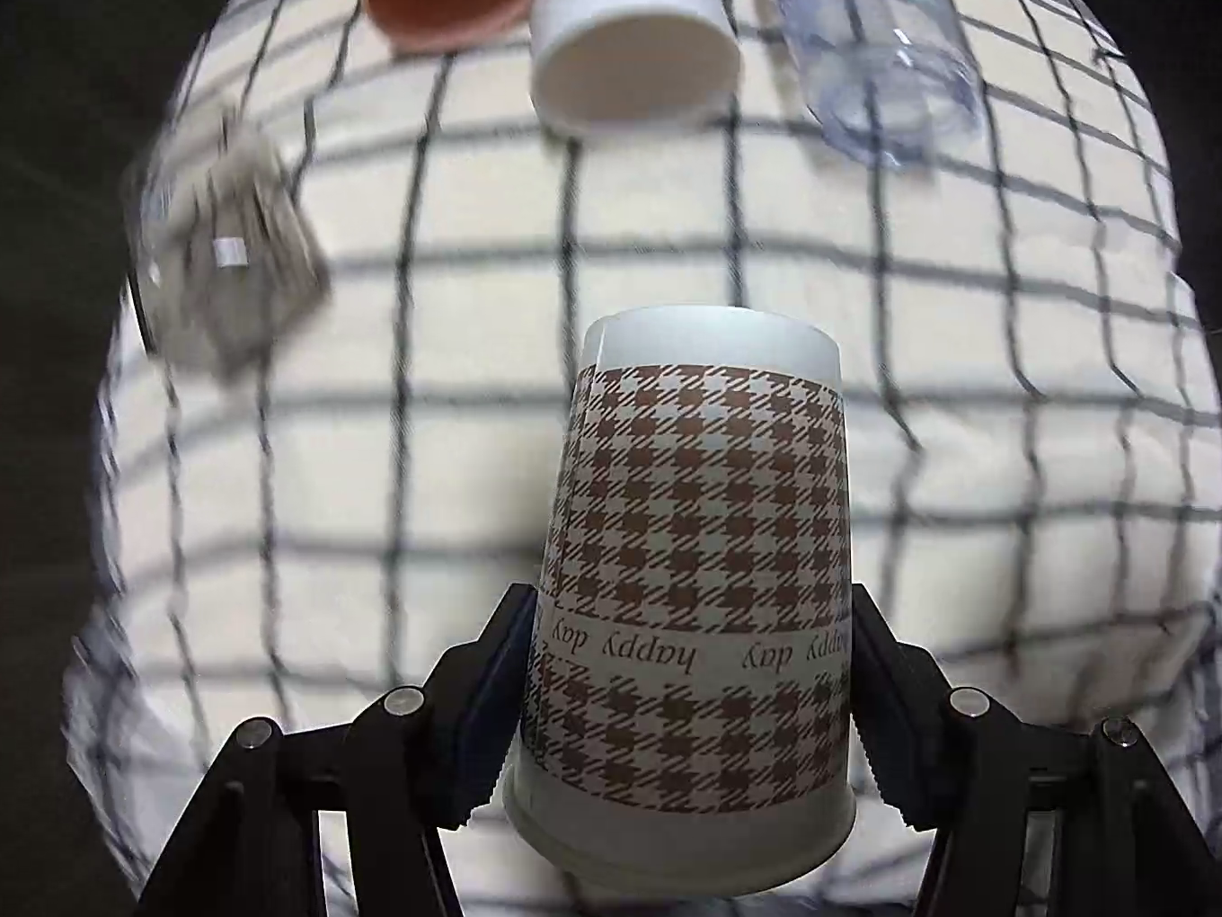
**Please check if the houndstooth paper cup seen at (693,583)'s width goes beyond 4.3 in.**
no

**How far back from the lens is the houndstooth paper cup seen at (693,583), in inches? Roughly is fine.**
3 in

